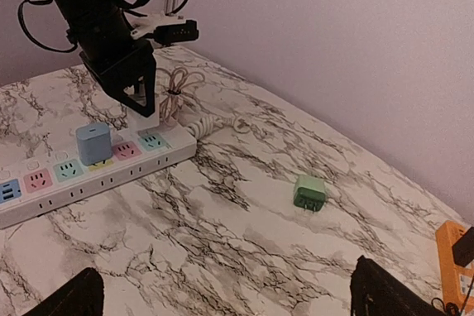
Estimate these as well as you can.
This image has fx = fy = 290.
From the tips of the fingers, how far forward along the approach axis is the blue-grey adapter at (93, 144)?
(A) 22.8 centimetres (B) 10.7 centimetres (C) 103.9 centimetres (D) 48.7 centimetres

A

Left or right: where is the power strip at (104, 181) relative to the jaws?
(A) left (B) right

A

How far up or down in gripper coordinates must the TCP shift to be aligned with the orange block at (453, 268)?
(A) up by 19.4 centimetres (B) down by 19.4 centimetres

B

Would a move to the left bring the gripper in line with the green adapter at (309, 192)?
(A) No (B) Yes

A

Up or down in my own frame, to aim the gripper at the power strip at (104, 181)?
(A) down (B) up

A

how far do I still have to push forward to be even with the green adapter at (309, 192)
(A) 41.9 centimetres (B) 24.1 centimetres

B

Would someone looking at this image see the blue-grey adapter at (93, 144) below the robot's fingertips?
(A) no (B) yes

A

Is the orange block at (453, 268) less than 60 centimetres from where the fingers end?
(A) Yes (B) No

A

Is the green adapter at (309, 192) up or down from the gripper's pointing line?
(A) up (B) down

B

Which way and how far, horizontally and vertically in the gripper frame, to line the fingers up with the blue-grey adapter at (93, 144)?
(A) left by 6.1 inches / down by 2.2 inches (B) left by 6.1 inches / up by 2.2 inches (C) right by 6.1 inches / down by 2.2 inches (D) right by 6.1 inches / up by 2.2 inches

A

